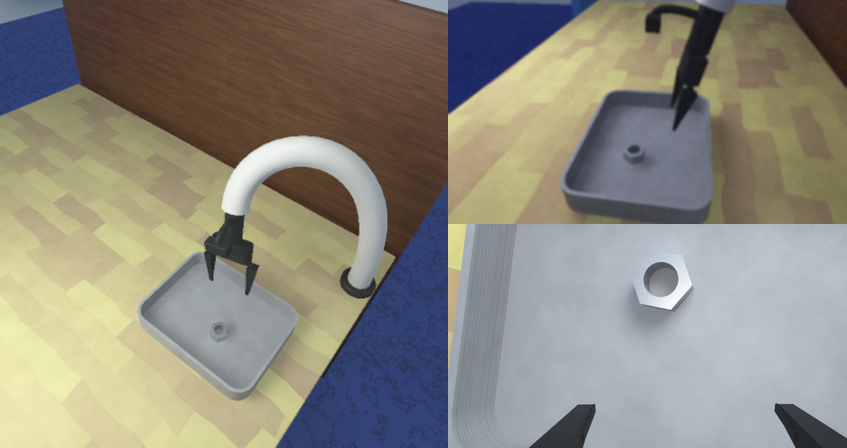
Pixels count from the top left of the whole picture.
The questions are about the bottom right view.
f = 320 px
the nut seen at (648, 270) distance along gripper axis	9.2cm
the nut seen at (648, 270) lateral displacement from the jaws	2.1cm left
